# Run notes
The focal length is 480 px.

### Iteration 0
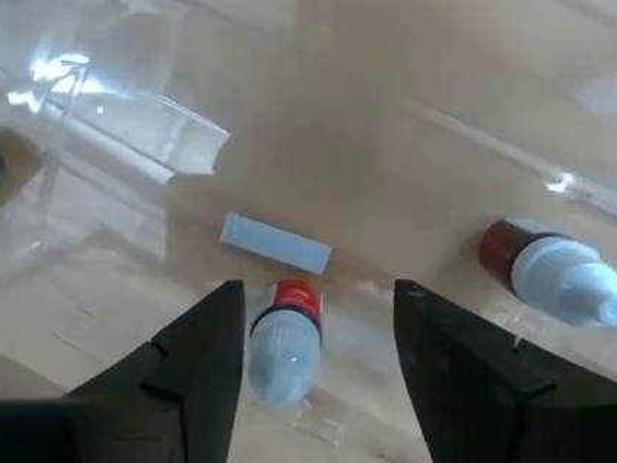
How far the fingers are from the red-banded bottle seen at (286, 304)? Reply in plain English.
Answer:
From the end effector fingertips to the red-banded bottle seen at (286, 304) it is 0.5 inches.

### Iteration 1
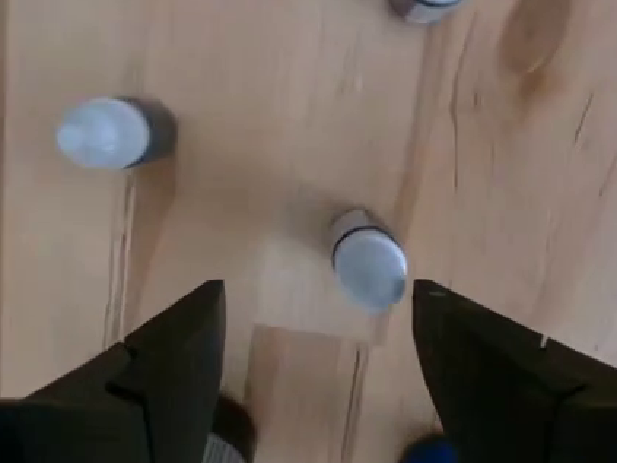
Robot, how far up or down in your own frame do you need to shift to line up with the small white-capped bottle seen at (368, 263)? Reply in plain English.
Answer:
Seen from the wrist camera, the small white-capped bottle seen at (368, 263) sits off the gripper axis vertically, at 0.2 inches up.

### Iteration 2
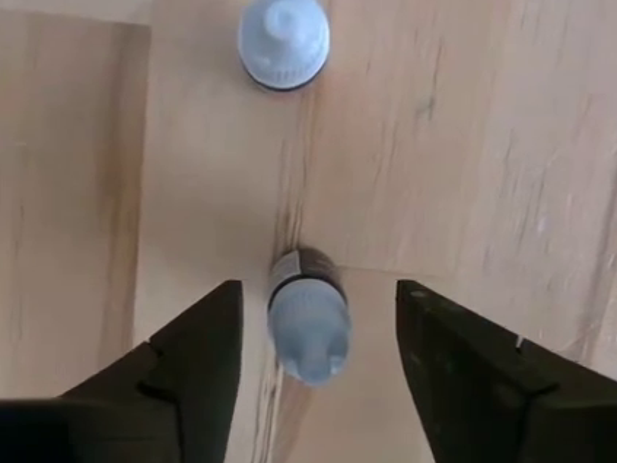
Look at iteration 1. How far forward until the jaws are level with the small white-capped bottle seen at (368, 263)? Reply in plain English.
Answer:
Projected onto the approach axis, the distance from the fingertips to the small white-capped bottle seen at (368, 263) comes to 0.3 inches.

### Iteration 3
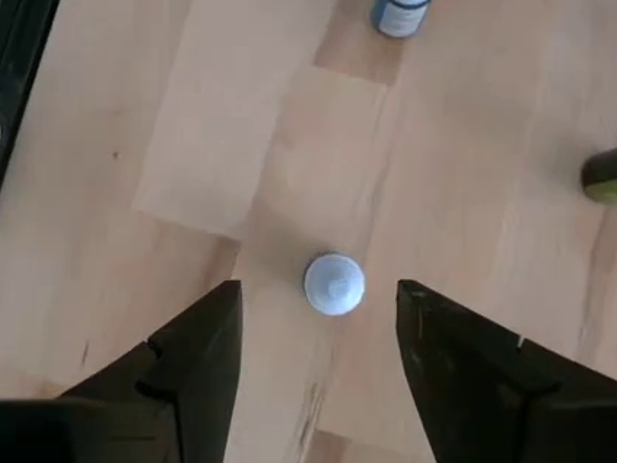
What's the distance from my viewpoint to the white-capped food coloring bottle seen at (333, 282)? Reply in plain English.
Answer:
The depth of the white-capped food coloring bottle seen at (333, 282) is 5.1 inches.
